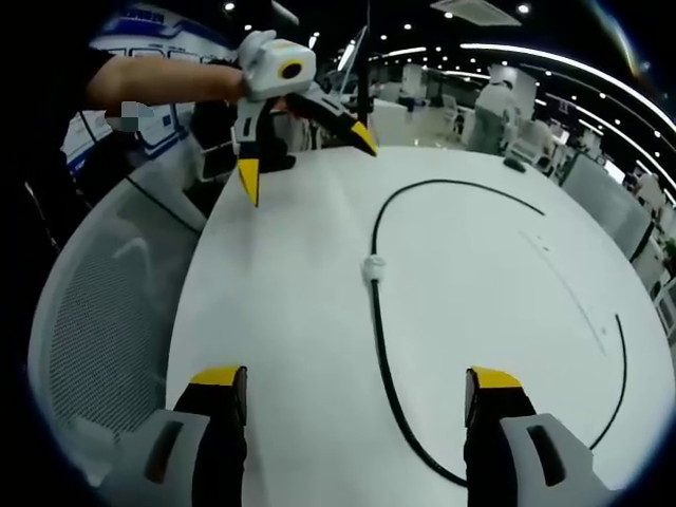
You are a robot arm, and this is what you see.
camera range to point (369, 201) ... 382 mm.
camera depth of point (455, 218) ... 355 mm.
point (356, 374) camera distance ... 180 mm.
estimated 3D distance, point (455, 218) to point (356, 374) ... 308 mm.
point (513, 174) distance to camera ... 578 mm.
point (362, 320) range from camera ... 220 mm.
range to point (262, 362) ... 185 mm.
